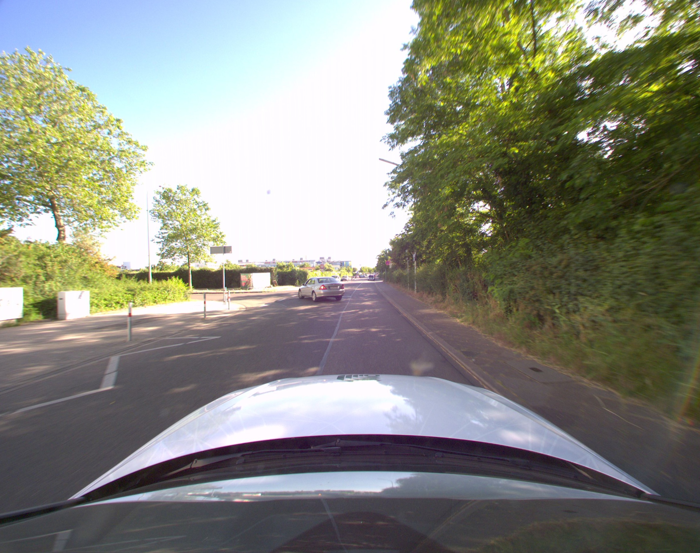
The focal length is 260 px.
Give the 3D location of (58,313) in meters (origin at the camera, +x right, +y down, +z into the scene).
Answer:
(-11.48, 1.47, 10.15)

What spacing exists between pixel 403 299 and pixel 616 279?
10.7 m

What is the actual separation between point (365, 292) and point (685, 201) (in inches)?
708

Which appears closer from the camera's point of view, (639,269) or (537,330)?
(639,269)

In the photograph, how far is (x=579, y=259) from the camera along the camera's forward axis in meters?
4.14

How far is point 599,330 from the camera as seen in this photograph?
3944 millimetres

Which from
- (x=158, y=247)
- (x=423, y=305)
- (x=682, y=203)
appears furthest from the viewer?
(x=158, y=247)

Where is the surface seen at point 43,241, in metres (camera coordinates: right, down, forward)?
(-17.23, -1.81, 14.51)

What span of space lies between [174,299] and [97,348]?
12.1 metres

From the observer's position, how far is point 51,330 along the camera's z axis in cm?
787

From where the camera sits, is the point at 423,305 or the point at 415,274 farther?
the point at 415,274

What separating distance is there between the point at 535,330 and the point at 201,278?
39351 millimetres

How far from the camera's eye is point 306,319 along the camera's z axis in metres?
8.68

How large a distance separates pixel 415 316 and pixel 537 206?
518 centimetres

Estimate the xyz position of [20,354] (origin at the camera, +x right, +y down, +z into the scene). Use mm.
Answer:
(-6916, 1620, 5423)

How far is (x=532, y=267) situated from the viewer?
16.7 feet

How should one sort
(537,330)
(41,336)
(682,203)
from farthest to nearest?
(41,336) → (537,330) → (682,203)

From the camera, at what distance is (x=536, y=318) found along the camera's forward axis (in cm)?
539

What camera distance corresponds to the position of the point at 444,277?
11.7 m

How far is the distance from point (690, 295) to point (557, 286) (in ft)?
5.74

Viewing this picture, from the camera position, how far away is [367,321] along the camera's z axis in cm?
823

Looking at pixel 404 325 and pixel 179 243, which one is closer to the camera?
pixel 404 325

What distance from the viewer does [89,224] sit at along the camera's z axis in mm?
16611
